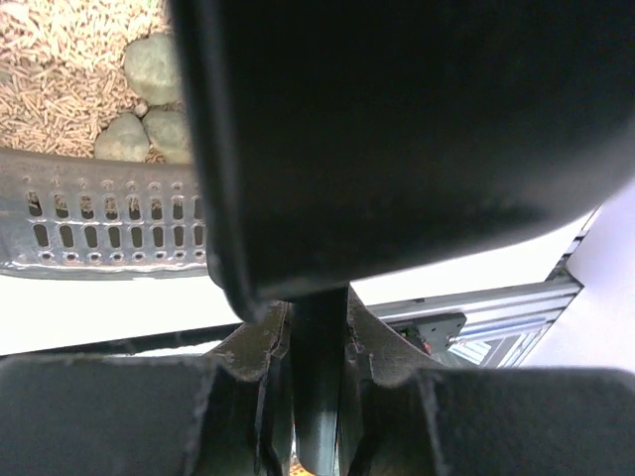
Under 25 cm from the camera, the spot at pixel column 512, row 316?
No.
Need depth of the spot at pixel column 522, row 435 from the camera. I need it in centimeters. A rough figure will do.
3 cm.
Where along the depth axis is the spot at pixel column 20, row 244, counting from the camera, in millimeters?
173 mm.
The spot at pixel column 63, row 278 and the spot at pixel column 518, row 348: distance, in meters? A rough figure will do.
0.64 m.
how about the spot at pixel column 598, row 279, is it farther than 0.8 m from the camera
No.
